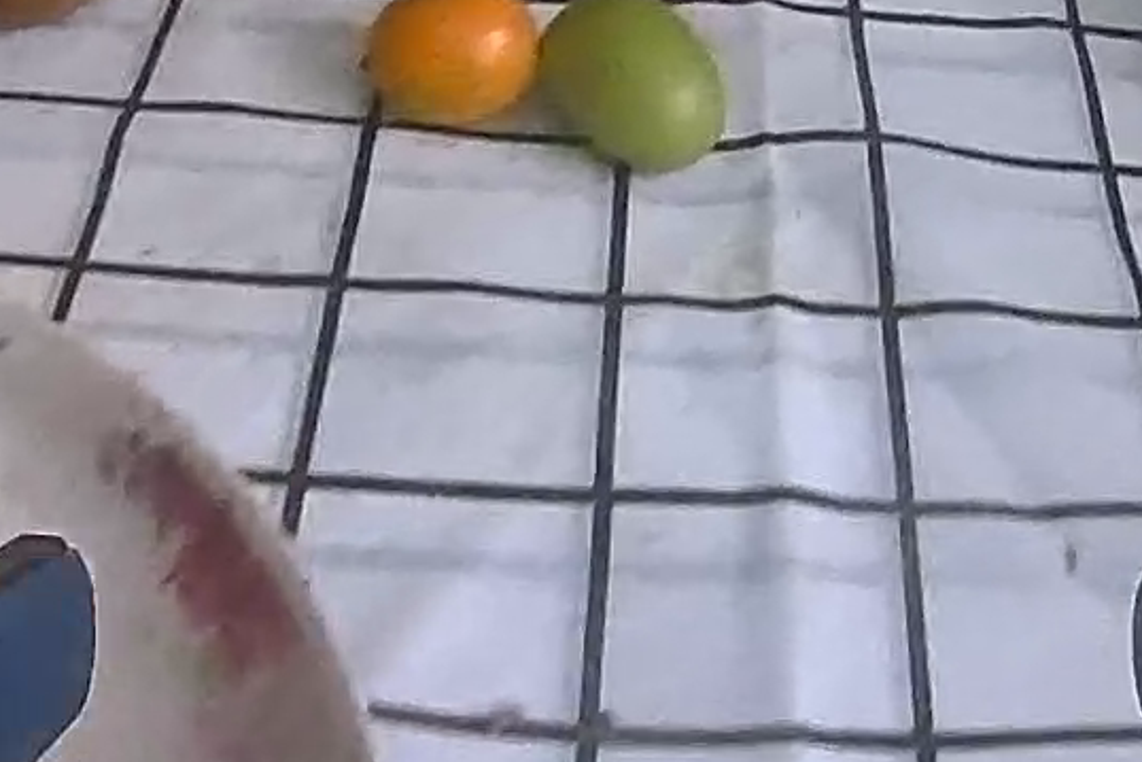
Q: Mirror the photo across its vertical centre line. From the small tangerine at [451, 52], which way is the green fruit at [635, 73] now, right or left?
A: left
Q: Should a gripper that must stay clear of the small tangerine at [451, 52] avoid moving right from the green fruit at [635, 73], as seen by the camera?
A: no
